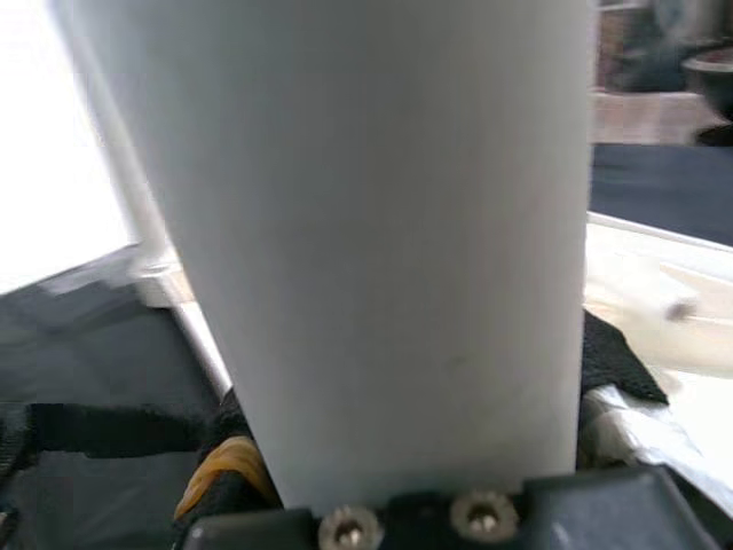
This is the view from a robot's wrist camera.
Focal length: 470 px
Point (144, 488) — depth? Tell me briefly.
Looks like 23.1 centimetres.
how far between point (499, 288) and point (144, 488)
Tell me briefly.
Around 24.4 centimetres, point to point.
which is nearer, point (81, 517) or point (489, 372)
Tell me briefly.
Point (489, 372), by the look of it.
